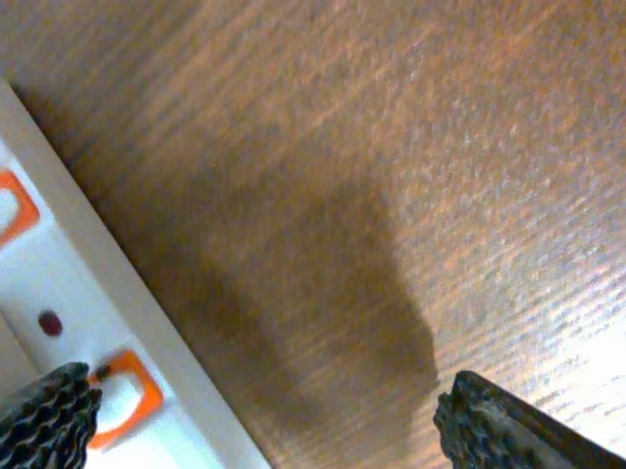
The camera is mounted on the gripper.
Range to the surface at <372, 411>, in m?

0.113

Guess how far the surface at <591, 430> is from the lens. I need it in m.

0.106

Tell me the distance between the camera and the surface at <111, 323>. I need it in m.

0.096

